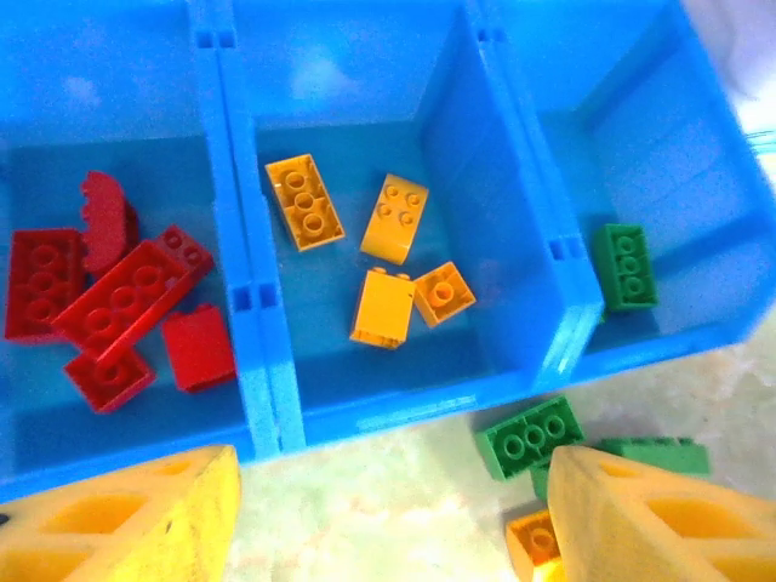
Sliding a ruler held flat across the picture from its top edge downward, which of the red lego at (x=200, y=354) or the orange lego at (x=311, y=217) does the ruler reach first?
The orange lego.
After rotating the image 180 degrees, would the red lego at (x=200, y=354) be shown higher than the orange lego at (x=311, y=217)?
Yes.
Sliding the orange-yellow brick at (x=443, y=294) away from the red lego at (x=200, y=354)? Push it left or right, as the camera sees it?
Right.
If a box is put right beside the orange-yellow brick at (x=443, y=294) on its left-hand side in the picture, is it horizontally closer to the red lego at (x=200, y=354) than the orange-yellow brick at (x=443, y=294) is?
Yes.
